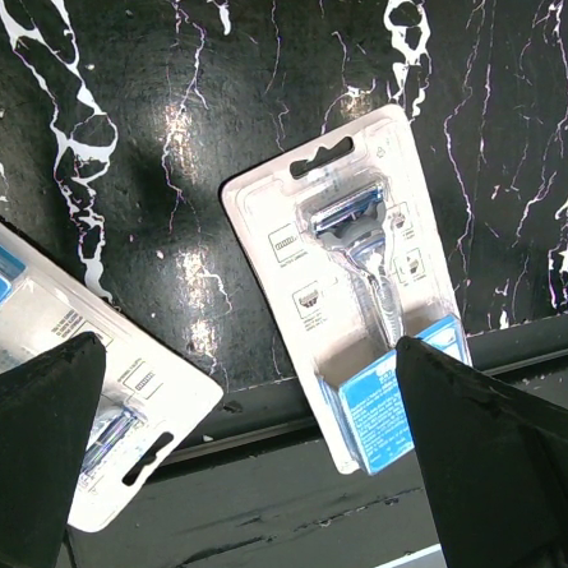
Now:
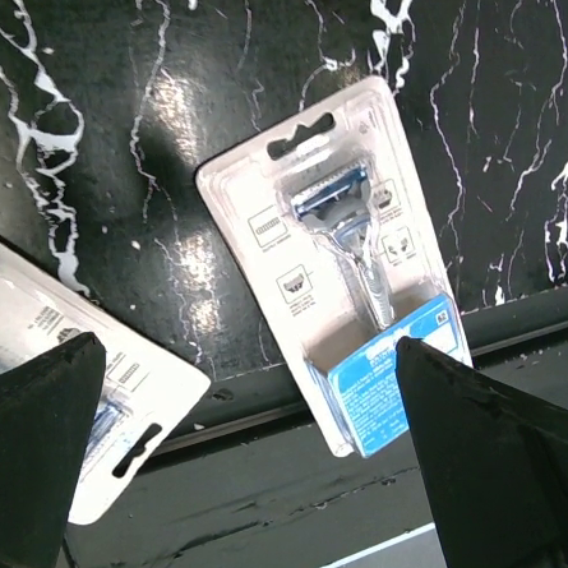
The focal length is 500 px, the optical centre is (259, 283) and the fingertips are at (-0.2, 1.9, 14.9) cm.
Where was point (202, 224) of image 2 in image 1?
[224, 237]
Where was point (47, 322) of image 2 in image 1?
[70, 326]
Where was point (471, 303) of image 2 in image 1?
[477, 326]
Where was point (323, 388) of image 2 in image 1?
[333, 404]
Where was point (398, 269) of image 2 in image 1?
[408, 289]
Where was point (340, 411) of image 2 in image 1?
[348, 427]
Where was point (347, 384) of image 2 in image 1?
[357, 400]
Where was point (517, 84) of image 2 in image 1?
[525, 118]
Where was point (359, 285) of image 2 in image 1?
[371, 303]
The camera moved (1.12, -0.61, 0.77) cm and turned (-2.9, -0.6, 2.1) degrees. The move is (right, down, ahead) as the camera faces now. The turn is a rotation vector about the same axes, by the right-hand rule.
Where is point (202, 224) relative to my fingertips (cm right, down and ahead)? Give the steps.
Match in image 1: (224, 237)
Lens distortion: small
Corrected for the turn = (224, 237) rotated by (2.9, 0.6, -2.1) degrees = (227, 213)
Shift in x = 227 - 202 = 25 px
Pixels from centre = 227 - 259 = -32 px
Depth = (focal length · move right - pixels from centre · move ahead) / shift = (500 · 1.12 - (-32) · 0.77) / 25 = (560 - (-24.64)) / 25 = 584.64 / 25 = 23.4 cm
Right of the camera = (x - centre x) · depth / focal length = (202 - 259) · 23.4 / 500 = -2.7 cm
Down from the camera = (y - centre y) · depth / focal length = (224 - 283) · 23.4 / 500 = -2.8 cm
Offset = (right, down, depth) - fingertips = (-2.7, -2.8, 23.4) - (-0.2, 1.9, 14.9) = (-2.5, -4.7, 8.5) cm
Would the fingertips close on that exact spot? no
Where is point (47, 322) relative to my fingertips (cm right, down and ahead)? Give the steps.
Match in image 1: (70, 326)
Lens distortion: small
Corrected for the turn = (70, 326) rotated by (2.9, 0.6, -2.1) degrees = (78, 307)
Shift in x = 78 - 47 = 31 px
Pixels from centre = 78 - 259 = -181 px
Depth = (focal length · move right - pixels from centre · move ahead) / shift = (500 · 1.12 - (-181) · 0.77) / 31 = (560 - (-139.37)) / 31 = 699.37 / 31 = 22.6 cm
Right of the camera = (x - centre x) · depth / focal length = (47 - 259) · 22.6 / 500 = -9.6 cm
Down from the camera = (y - centre y) · depth / focal length = (322 - 283) · 22.6 / 500 = 1.8 cm
Offset = (right, down, depth) - fingertips = (-9.6, 1.8, 22.6) - (-0.2, 1.9, 14.9) = (-9.4, -0.1, 7.7) cm
Would the fingertips close on that exact spot? no
